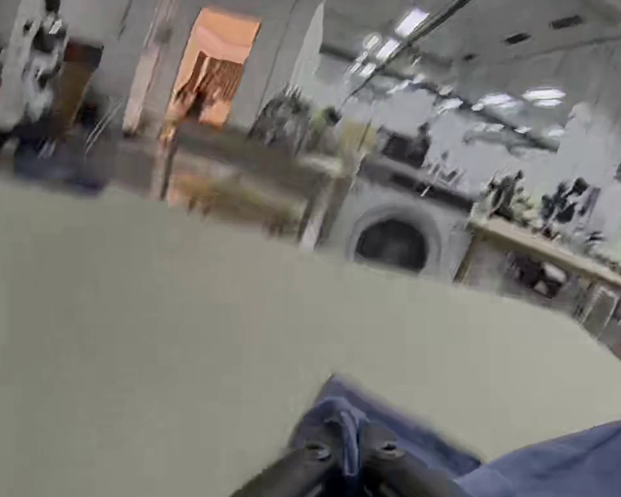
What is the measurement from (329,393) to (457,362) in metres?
0.345

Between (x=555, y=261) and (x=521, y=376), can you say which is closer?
(x=521, y=376)

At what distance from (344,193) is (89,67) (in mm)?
4898

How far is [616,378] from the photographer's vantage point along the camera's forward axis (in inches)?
31.19

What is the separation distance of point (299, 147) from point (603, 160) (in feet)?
21.961

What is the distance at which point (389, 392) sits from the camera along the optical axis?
1.766 ft

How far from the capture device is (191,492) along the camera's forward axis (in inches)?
11.52

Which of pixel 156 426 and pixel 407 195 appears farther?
pixel 407 195

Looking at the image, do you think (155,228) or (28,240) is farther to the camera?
(155,228)

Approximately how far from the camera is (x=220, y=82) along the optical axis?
5935mm

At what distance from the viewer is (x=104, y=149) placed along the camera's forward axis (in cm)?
405.3

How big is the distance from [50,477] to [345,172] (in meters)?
1.497

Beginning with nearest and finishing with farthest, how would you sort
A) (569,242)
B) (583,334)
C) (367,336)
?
(367,336), (583,334), (569,242)

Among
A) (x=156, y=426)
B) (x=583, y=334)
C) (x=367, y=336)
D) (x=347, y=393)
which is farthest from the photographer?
(x=583, y=334)

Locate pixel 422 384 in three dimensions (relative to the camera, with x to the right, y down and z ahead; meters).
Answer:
(0.190, 0.234, 0.583)

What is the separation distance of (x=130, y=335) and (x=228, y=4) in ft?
22.058

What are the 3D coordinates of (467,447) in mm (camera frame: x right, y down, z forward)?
(223, 290, 451)

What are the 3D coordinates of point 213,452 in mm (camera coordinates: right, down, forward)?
(-108, 215, 347)

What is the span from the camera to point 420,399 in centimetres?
54.0

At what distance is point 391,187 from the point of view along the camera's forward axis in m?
1.553

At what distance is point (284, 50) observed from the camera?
18.772 feet

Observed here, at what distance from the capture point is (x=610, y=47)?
15.300ft

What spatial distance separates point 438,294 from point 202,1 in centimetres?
664.0
